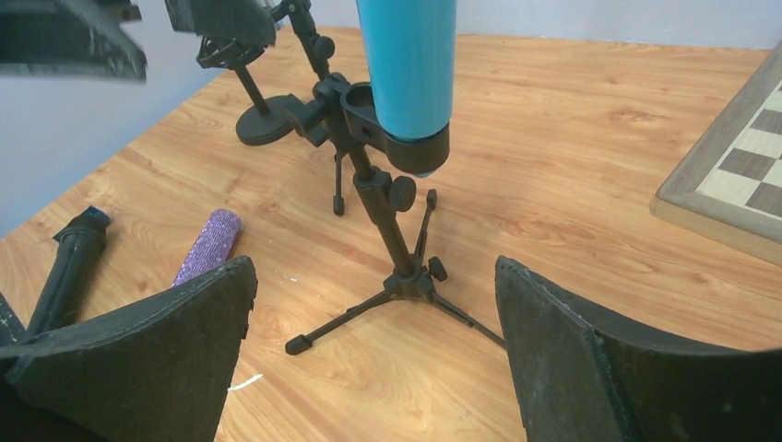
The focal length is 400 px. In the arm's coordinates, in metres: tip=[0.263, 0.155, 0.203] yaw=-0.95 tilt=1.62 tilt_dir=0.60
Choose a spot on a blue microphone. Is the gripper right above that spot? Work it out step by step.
Blue microphone: at (408, 27)
Spot straight below the gripper: (447, 418)
Error right in the picture ~ 0.030 m (measured parallel to the ground, though from here the point appears left of the landing spot)
Error up in the picture ~ 0.037 m
Picture right, in the arm's axes = (cos(yaw), sin(yaw)) = (cos(-0.95), sin(-0.95)) = (0.582, -0.813)
Picture up, in the arm's axes = (-sin(yaw), cos(yaw)) = (0.813, 0.582)
Move = error right * picture right + error up * picture up = 0.030 * (0.582, -0.813) + 0.037 * (0.813, 0.582) = (0.048, -0.003) m
New position = tip + move = (0.263, 0.155) + (0.048, -0.003) = (0.311, 0.152) m
Distance to move = sqrt(0.048**2 + (-0.003)**2) = 0.048 m
Lined up (within 0.02 m)? 0.048 >= 0.02, so no
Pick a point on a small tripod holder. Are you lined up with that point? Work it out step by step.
Small tripod holder: at (335, 119)
Spot straight below the gripper: (447, 418)
Error right in the picture ~ -0.017 m
Error up in the picture ~ 0.082 m
Picture right, in the arm's axes = (cos(yaw), sin(yaw)) = (cos(-0.95), sin(-0.95)) = (0.582, -0.813)
Picture up, in the arm's axes = (-sin(yaw), cos(yaw)) = (0.813, 0.582)
Move = error right * picture right + error up * picture up = -0.017 * (0.582, -0.813) + 0.082 * (0.813, 0.582) = (0.057, 0.062) m
New position = tip + move = (0.263, 0.155) + (0.057, 0.062) = (0.320, 0.217) m
Distance to move = sqrt(0.057**2 + 0.062**2) = 0.084 m
Lined up (within 0.02 m)? 0.084 >= 0.02, so no
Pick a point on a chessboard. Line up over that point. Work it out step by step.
Chessboard: at (717, 198)
Spot straight below the gripper: (447, 418)
Error right in the picture ~ 0.237 m
Error up in the picture ~ 0.139 m
Picture right, in the arm's axes = (cos(yaw), sin(yaw)) = (cos(-0.95), sin(-0.95)) = (0.582, -0.813)
Picture up, in the arm's axes = (-sin(yaw), cos(yaw)) = (0.813, 0.582)
Move = error right * picture right + error up * picture up = 0.237 * (0.582, -0.813) + 0.139 * (0.813, 0.582) = (0.251, -0.112) m
New position = tip + move = (0.263, 0.155) + (0.251, -0.112) = (0.514, 0.043) m
Distance to move = sqrt(0.251**2 + (-0.112)**2) = 0.275 m
Lined up before moving (within 0.02 m)? 0.275 >= 0.02, so no
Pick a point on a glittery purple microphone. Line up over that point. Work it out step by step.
Glittery purple microphone: at (210, 250)
Spot straight below the gripper: (447, 418)
Error right in the picture ~ -0.232 m
Error up in the picture ~ 0.174 m
Picture right, in the arm's axes = (cos(yaw), sin(yaw)) = (cos(-0.95), sin(-0.95)) = (0.582, -0.813)
Picture up, in the arm's axes = (-sin(yaw), cos(yaw)) = (0.813, 0.582)
Move = error right * picture right + error up * picture up = -0.232 * (0.582, -0.813) + 0.174 * (0.813, 0.582) = (0.006, 0.290) m
New position = tip + move = (0.263, 0.155) + (0.006, 0.290) = (0.269, 0.445) m
Distance to move = sqrt(0.006**2 + 0.290**2) = 0.290 m
Lined up before moving (within 0.02 m)? 0.290 >= 0.02, so no
